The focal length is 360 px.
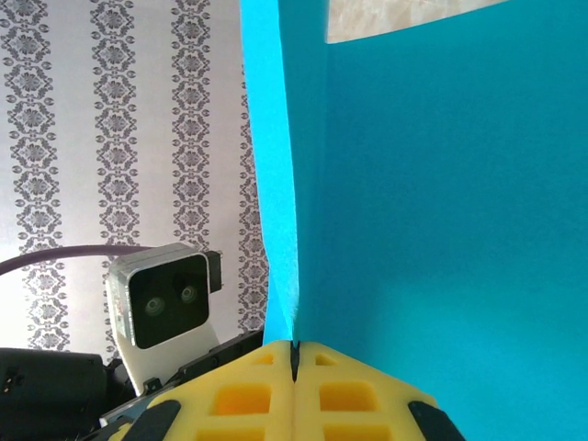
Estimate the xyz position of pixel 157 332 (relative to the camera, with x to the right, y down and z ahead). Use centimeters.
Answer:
(-6.7, 5.3, 17.7)

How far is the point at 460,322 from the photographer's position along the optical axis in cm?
16.0

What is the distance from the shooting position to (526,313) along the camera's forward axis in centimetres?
15.3

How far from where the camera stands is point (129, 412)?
0.169m

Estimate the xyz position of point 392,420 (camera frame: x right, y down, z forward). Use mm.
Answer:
(16, 32, 58)

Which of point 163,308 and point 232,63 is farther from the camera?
point 232,63

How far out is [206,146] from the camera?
71.6 centimetres

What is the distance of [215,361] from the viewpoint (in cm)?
19.2

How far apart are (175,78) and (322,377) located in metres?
0.719

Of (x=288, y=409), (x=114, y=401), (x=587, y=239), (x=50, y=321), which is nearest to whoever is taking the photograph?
(x=288, y=409)

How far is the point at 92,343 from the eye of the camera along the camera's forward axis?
720 millimetres

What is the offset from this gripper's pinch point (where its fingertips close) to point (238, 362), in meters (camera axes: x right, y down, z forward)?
(-0.013, -0.005, -0.015)

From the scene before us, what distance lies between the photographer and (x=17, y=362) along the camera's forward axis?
0.199 m

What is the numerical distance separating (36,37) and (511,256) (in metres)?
0.772

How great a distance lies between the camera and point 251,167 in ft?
2.451

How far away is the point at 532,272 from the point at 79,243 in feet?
2.389

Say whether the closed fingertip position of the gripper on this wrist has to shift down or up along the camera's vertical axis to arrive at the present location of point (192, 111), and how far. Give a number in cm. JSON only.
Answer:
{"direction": "up", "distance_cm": 25.4}

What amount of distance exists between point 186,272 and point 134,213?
578 mm

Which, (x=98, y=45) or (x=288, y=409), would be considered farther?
(x=98, y=45)

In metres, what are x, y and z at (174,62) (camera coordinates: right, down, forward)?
(-0.226, -0.304, 0.675)

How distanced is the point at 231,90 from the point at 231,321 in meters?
0.483

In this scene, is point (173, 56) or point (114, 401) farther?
point (173, 56)

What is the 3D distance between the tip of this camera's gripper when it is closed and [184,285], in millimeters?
106

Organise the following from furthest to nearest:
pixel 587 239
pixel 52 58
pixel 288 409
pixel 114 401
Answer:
1. pixel 52 58
2. pixel 114 401
3. pixel 587 239
4. pixel 288 409

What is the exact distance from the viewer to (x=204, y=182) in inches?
28.60

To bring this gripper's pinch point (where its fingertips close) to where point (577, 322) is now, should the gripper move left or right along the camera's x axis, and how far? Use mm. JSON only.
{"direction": "right", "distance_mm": 117}

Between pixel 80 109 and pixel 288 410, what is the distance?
2.417ft
